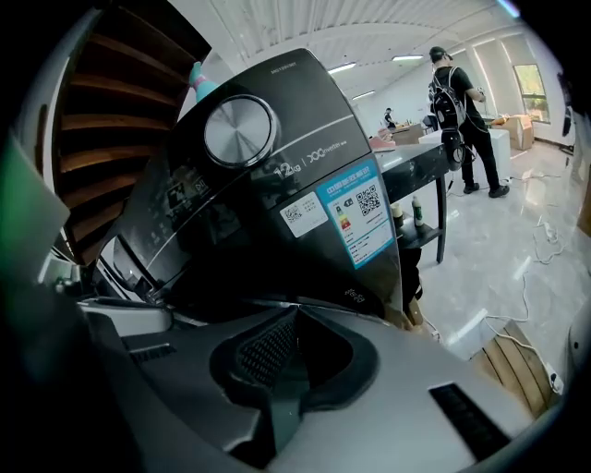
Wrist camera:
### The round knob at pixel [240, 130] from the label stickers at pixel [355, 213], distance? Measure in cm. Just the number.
13.2

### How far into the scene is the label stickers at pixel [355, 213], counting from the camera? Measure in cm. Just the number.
14.1

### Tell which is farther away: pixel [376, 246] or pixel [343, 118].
pixel [376, 246]

